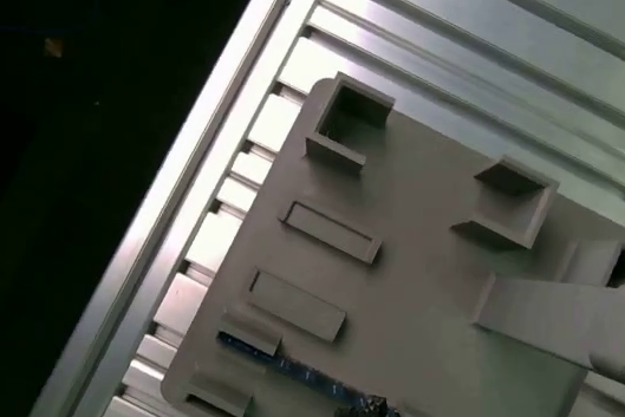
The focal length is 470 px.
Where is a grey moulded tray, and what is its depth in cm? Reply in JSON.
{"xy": [382, 239], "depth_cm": 26.8}
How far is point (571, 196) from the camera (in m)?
0.28
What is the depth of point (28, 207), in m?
1.03
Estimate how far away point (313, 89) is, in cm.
27.4
